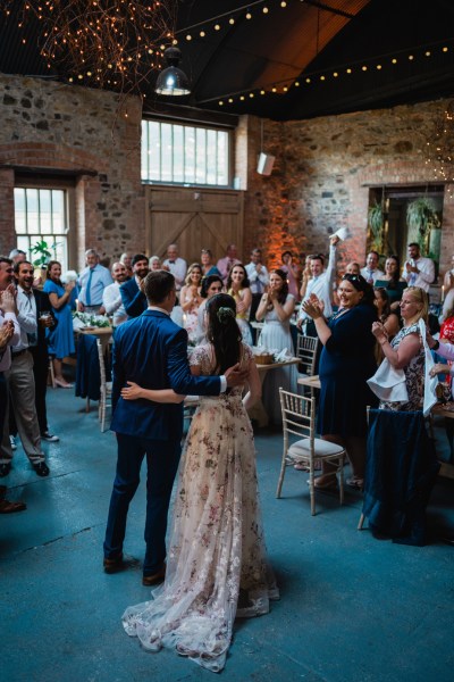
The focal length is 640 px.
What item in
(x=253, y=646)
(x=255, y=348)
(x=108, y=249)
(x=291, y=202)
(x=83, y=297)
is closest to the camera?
(x=253, y=646)

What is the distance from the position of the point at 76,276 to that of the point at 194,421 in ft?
23.5

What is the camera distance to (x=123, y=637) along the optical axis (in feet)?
10.5

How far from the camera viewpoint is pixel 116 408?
3.54 metres

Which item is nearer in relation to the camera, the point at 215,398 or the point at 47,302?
the point at 215,398

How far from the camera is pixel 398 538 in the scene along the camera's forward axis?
4266 mm

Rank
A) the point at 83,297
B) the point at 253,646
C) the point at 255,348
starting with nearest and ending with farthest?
the point at 253,646 < the point at 255,348 < the point at 83,297

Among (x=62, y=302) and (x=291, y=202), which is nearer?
(x=62, y=302)

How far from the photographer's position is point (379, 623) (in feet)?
11.0

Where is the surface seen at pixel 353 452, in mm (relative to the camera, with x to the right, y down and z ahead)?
(1007, 890, 5055)

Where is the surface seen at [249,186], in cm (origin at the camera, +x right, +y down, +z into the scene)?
(47, -325, 1341)

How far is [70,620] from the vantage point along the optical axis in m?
3.35

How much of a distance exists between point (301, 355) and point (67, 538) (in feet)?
12.7

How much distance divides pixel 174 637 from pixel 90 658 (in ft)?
1.34

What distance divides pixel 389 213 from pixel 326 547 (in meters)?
11.1

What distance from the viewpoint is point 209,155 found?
516 inches

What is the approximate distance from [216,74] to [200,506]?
10.3 meters

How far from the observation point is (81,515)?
15.1ft

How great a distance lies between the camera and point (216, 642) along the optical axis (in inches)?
121

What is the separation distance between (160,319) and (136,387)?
1.25ft

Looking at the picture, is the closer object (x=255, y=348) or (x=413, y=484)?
(x=413, y=484)

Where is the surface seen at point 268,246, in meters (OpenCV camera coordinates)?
(0.91, -2.09, 14.01)

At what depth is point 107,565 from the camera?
3.82 meters
